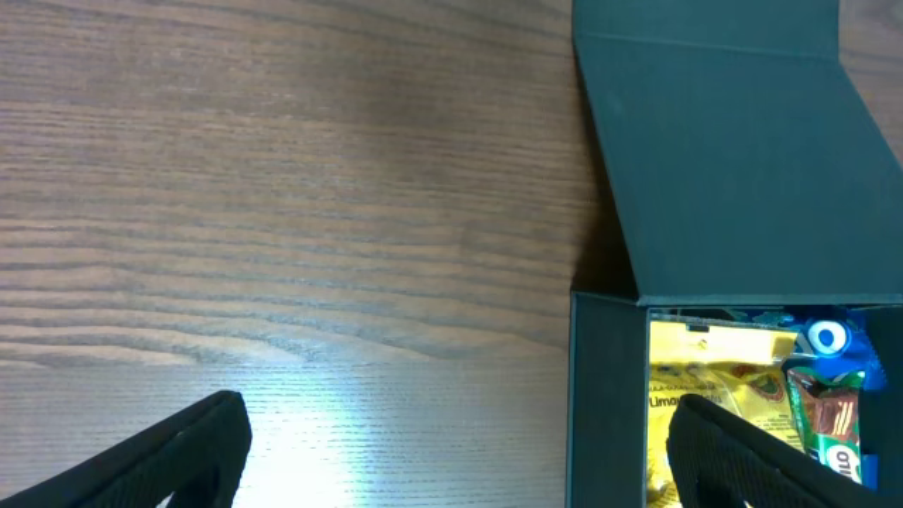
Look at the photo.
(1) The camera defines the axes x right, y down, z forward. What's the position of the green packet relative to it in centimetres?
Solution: 19.2, 7.6, 23.7
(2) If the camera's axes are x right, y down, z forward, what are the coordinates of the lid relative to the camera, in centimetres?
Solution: 17.1, -4.9, 26.0
